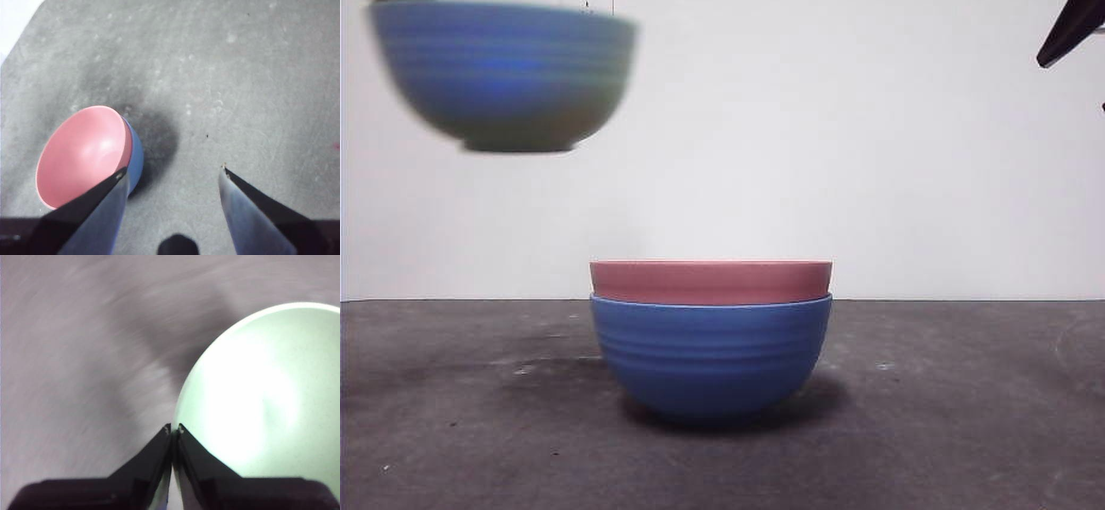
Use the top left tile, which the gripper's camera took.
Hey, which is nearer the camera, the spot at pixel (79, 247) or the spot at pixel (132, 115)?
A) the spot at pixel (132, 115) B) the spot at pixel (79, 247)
B
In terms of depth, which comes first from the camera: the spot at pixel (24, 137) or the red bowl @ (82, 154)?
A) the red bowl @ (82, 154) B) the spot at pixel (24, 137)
A
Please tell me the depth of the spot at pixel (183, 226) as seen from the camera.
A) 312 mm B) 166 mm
A
